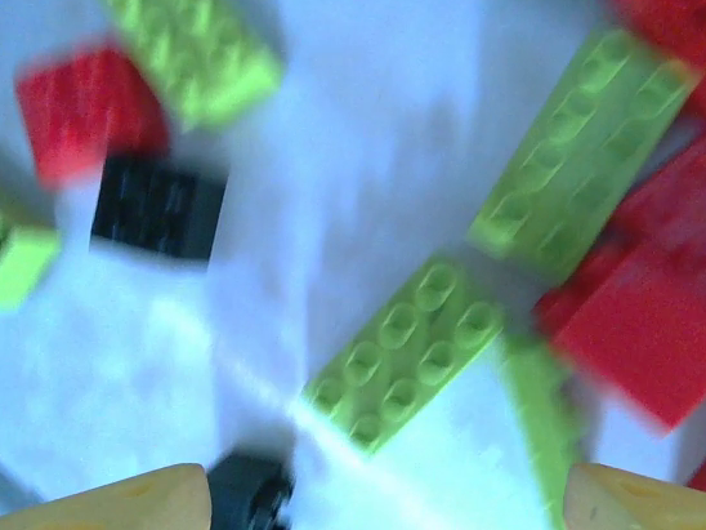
<question>Which way should the end effector shift to line up with the red lego near (90, 106), left or right? Tell me briefly.</question>
<answer>Left for the red lego near (90, 106).</answer>
<question>Where do I need to move, side to side and up and down, to be pointing at the small black plastic brick near (159, 208)? Answer in a sentence.</question>
<answer>Shift it 70 mm left and 30 mm up.</answer>
<question>Give me the in-plane correction for aiming the gripper at the lime brick near (620, 93). Reply in plain English.</question>
<answer>63 mm right and 63 mm up in the end effector's frame.</answer>
<question>The lime brick near (620, 93): how far in front of the fingers, along the direction the hand points? Answer in a sentence.</question>
<answer>That'd be 75 mm.</answer>
<question>How far is the small black plastic brick near (159, 208) beyond where the jaws currently end, along the gripper axis? Tell me briefly.</question>
<answer>Estimated 84 mm.</answer>
<question>Please tell me if, in the camera image, the end effector must shift up or down to be aimed at the red lego near (90, 106). Answer in a sentence.</question>
<answer>It has to go up to point at the red lego near (90, 106).</answer>
